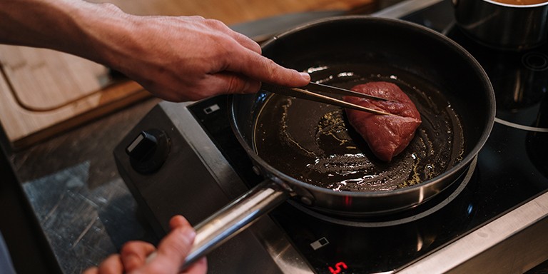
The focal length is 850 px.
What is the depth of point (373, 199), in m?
0.785
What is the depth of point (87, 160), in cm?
108.5
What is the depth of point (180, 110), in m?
0.960
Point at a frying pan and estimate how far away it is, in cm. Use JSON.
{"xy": [330, 138], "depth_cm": 91.5}
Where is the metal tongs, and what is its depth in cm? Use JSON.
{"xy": [321, 98], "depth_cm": 87.1}
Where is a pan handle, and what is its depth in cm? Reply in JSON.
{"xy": [234, 219], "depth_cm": 76.0}
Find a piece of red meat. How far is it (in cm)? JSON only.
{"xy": [384, 125], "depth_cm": 88.9}
